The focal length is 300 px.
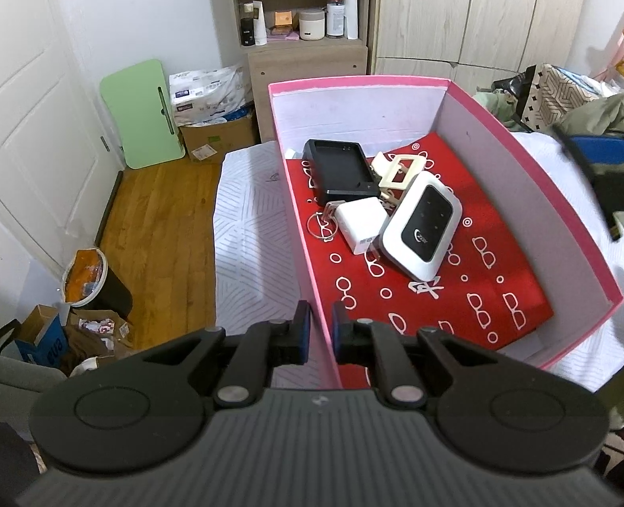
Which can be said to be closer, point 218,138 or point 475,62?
point 475,62

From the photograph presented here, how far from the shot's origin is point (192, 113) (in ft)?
3.62

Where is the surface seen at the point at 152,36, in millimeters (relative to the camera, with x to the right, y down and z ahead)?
(-733, -973, 926)

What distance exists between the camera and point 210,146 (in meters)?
1.29

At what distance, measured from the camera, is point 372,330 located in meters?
0.09

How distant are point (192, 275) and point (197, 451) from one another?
1.10 m

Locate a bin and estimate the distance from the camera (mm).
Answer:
(95, 280), 779 mm

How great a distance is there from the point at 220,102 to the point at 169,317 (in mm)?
900

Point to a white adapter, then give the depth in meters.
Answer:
(359, 224), 0.237 meters

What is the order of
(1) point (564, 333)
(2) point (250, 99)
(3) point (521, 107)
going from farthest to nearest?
1. (2) point (250, 99)
2. (3) point (521, 107)
3. (1) point (564, 333)

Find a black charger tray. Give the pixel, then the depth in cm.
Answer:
[340, 171], 29.0 cm

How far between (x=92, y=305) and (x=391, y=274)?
38.43 inches

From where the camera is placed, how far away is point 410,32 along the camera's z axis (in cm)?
81.7

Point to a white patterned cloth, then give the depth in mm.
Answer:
(250, 240), 264 mm

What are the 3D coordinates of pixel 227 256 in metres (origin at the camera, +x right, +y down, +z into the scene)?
(-0.074, 0.003, 0.256)

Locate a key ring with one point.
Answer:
(322, 228)

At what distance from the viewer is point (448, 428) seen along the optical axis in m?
0.05

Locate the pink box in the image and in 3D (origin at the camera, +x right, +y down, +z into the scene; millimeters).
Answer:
(528, 179), at (183, -60, 195)

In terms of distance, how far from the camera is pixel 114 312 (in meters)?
0.83

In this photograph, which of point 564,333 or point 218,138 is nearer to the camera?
point 564,333

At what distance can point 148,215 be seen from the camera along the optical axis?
1.23 m

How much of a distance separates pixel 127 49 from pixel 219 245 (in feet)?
4.57

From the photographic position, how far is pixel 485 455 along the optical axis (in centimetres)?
3.8
